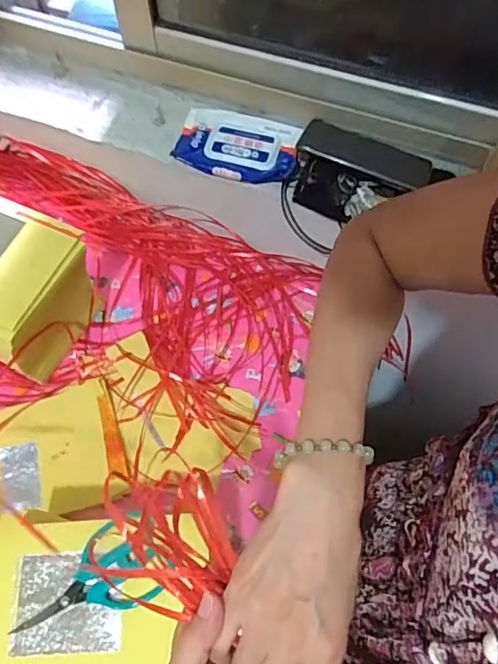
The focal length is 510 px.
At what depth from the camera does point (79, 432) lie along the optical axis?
687 millimetres

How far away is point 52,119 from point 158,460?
524 mm

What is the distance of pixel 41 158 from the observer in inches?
32.42

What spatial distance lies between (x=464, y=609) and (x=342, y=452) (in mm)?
105

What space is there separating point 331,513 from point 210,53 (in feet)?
2.039

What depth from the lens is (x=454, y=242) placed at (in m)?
0.348

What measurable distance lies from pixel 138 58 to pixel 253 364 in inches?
17.94

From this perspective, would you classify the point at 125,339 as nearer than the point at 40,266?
No

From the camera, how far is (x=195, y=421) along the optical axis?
0.690m

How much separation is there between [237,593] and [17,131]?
2.560 ft

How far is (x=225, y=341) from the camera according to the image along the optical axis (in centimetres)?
75.0

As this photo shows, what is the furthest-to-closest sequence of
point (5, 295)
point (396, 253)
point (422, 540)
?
point (5, 295) > point (396, 253) > point (422, 540)

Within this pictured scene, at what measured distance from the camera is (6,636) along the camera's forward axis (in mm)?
447

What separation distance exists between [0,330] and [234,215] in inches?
14.45

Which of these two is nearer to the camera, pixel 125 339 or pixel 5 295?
pixel 5 295

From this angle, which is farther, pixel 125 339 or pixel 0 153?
pixel 0 153

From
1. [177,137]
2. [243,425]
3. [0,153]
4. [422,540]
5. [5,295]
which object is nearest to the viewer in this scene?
[422,540]

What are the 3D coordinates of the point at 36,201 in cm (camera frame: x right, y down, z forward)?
(-35.4, -21.2, 86.8)

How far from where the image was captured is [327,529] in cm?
30.1

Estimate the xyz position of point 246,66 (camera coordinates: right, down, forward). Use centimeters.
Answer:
(-0.4, -34.0, 70.1)

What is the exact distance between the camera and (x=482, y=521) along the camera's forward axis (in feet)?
0.814

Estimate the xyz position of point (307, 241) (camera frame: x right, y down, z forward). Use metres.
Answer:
(0.079, -0.121, 0.727)

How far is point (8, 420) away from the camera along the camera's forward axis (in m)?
0.687
